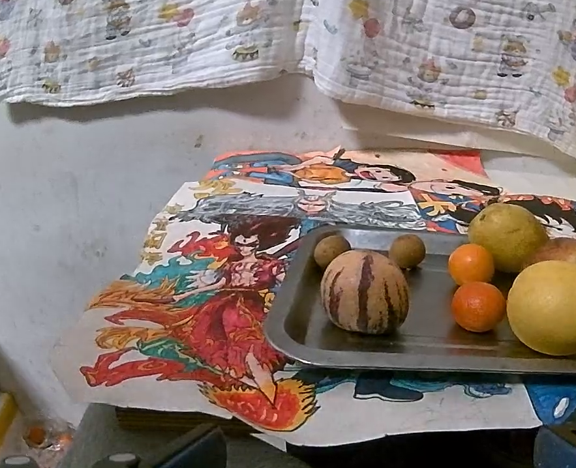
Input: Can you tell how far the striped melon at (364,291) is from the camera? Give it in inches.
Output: 10.2
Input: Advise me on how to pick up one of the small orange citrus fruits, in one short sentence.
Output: Grip it gently around its sides so the soft skin isn't bruised.
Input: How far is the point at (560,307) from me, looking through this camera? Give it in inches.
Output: 8.9
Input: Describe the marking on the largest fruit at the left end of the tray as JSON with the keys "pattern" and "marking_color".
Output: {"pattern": "stripes", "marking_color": "dark reddish-brown"}
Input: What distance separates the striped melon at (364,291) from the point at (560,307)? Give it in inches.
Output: 4.3
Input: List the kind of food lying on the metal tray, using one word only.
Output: Fruit
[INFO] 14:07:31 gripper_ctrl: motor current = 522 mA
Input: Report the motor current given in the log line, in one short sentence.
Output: The motor current is 522 mA.
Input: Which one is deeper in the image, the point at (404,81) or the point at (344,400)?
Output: point at (404,81)
